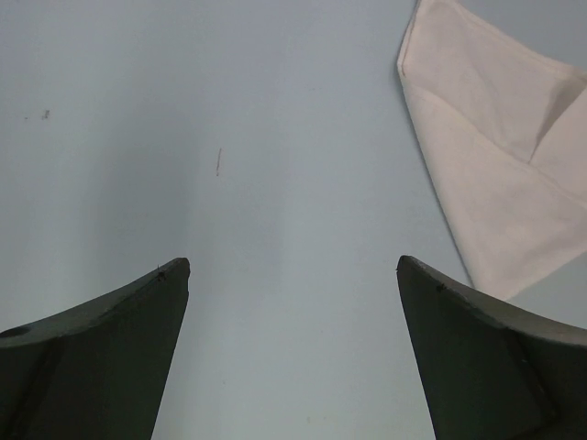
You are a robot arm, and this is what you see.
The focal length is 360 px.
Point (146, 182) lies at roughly 29.6 cm from the camera.
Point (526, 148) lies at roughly 41.3 cm from the camera.
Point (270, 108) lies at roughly 33.3 cm from the camera.
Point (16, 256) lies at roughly 26.6 cm from the camera.
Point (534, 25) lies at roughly 43.8 cm from the camera.
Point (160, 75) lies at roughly 30.8 cm from the camera.
